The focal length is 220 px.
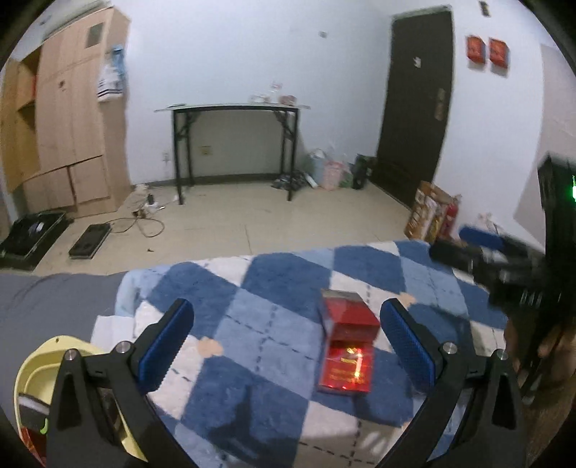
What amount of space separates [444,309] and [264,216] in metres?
1.223

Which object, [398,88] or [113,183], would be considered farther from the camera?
[398,88]

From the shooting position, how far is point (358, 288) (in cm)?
30.8

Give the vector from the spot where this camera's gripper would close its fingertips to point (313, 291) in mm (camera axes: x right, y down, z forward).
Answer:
(38, 37, 169)

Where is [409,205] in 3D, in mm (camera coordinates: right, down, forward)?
(1072, -288, 1706)

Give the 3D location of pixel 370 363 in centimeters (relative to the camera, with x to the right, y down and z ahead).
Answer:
(9.0, 13.2, 19.6)

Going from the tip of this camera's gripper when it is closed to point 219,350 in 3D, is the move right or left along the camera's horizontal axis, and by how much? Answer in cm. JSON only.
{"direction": "left", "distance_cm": 7.5}

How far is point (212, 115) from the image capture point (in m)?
1.461

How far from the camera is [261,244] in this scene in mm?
1164

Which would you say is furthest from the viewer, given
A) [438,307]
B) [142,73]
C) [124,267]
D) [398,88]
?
[398,88]

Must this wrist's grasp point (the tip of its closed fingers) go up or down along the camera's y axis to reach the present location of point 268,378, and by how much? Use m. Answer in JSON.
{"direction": "down", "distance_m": 0.112}

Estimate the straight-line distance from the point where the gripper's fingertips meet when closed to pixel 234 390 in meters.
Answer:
0.144

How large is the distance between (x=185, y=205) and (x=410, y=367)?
1580 millimetres

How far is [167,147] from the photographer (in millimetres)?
1512

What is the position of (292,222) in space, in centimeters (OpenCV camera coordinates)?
(3.7, -10.3, 138.1)

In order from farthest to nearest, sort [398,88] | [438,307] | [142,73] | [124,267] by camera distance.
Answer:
[398,88], [142,73], [124,267], [438,307]

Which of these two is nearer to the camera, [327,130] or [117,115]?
[117,115]

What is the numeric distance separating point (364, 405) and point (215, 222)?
4.156 ft

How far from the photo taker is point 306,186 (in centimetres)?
187.8

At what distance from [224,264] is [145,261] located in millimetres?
869

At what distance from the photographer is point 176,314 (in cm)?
8.8

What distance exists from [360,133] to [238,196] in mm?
1299

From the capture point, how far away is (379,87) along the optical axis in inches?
64.19

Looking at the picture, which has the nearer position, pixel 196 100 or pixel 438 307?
pixel 438 307

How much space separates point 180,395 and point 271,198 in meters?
1.520

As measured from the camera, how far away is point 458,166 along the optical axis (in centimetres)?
113.2

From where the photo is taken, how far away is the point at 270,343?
0.234 meters
